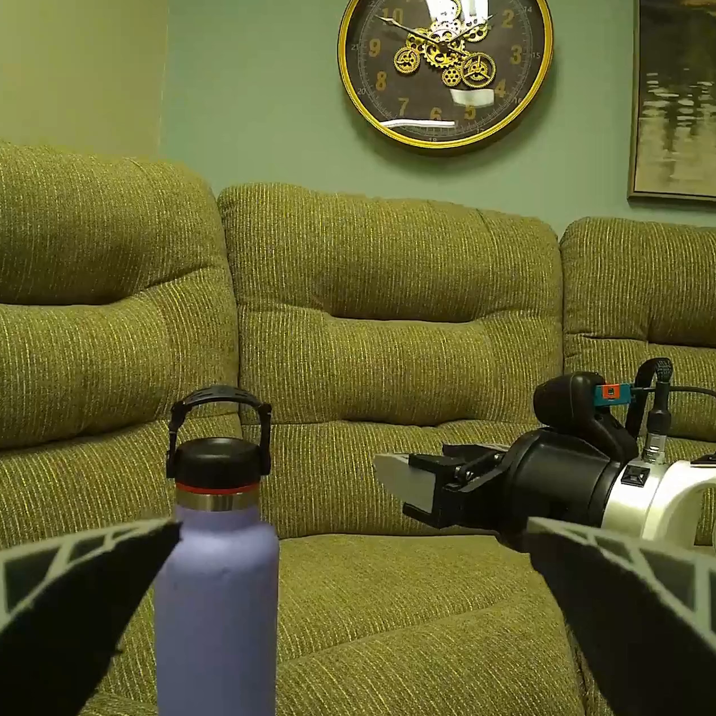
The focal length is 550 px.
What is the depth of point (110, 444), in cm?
76.5
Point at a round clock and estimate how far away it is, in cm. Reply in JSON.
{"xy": [444, 54], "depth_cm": 146.1}
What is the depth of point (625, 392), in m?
0.311
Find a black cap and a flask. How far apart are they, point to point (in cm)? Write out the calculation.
Black cap: pixel (207, 464), depth ≈ 28.4 cm
Flask: pixel (217, 577), depth ≈ 28.6 cm
Gap in the image plane ≈ 6.1 cm
Depth gap = 28.6 − 28.4 = 0.2 cm
Distance = √(gap in the image plane² + depth gap²) = √(6.1² + 0.2²) = 6.1 cm
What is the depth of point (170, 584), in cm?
28.8
